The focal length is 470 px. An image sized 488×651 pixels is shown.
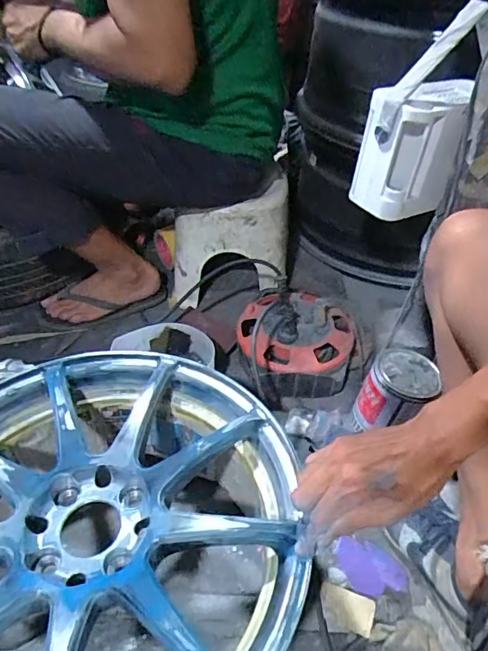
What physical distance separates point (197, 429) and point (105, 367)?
0.470 ft

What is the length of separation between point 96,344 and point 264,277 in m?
0.35

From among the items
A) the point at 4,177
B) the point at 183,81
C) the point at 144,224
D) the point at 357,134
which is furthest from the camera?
the point at 144,224

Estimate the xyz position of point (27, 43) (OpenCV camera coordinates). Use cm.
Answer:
(-30.0, -39.1, 65.9)

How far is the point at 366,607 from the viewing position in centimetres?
56.5

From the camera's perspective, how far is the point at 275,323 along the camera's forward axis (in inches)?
32.72

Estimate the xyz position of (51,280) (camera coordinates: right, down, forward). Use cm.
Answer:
(-36.5, -8.5, 90.0)

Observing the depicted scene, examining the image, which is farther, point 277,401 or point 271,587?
point 277,401

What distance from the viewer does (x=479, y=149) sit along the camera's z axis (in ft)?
2.06

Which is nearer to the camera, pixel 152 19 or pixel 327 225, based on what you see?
pixel 152 19

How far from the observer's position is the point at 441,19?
721 millimetres

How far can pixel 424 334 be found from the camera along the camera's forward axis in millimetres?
819

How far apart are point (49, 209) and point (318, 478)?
600 mm

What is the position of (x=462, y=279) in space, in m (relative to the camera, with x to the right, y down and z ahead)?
(0.227, -0.048, 0.494)

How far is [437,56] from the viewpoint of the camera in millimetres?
603

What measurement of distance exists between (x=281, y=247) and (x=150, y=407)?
474 mm

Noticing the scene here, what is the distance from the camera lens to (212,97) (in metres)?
0.68

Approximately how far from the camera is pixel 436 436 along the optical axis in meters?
0.40

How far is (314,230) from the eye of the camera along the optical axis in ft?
3.73

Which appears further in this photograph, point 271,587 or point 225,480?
point 225,480

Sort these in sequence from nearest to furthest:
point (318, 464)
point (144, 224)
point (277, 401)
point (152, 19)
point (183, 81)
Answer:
point (318, 464), point (152, 19), point (183, 81), point (277, 401), point (144, 224)

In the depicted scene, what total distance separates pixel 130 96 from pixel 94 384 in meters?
0.40

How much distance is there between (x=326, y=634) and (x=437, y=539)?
17.3cm
